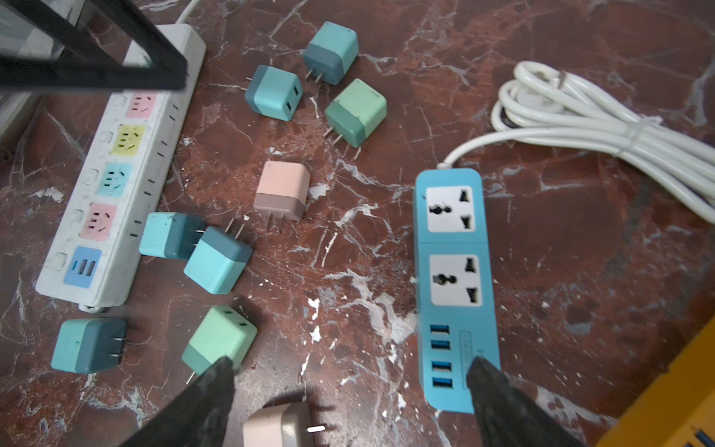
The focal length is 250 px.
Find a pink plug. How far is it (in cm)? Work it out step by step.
Location: (277, 425)
Endpoints: (243, 424), (312, 424)
Size in pixels = 312 - 243 = 69 px
Real size: about 5.1 cm
Distance = focal length * real size / size in pixels = 250 * 5.1 / 69 = 18.5 cm
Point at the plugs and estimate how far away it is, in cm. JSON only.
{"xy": [219, 259], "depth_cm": 22.1}
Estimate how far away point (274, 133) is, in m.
0.274
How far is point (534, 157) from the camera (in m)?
0.221
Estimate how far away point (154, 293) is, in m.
0.254
